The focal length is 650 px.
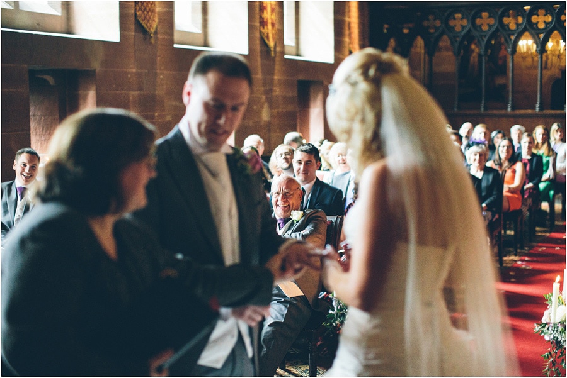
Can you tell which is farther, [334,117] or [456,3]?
[456,3]

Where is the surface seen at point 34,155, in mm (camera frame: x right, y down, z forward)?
(-2005, -269, 5238)

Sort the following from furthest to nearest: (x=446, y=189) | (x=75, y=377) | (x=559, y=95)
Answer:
1. (x=559, y=95)
2. (x=446, y=189)
3. (x=75, y=377)

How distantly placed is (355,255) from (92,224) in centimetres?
76

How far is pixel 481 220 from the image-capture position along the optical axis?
2021 millimetres

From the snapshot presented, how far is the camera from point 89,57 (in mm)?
7609

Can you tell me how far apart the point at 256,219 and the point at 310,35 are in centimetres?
1136

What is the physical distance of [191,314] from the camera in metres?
1.64

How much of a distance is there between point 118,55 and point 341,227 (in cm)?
440

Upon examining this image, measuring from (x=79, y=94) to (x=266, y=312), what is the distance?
6584 millimetres

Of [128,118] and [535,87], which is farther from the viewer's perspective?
[535,87]

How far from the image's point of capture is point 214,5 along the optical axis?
33.5 ft

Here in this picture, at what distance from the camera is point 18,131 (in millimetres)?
6738

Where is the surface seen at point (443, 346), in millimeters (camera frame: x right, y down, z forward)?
(493, 484, 1997)

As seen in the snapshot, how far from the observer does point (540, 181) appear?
32.3ft

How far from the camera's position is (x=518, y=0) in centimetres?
1398

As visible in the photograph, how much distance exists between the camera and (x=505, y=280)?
6973mm

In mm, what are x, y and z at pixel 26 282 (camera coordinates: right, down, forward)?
(-525, 192, 1329)

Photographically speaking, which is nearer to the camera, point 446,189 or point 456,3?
point 446,189

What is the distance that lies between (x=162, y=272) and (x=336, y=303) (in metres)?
3.08

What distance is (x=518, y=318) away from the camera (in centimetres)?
567

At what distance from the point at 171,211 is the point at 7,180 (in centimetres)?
538

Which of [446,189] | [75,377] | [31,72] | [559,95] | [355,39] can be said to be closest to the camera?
[75,377]
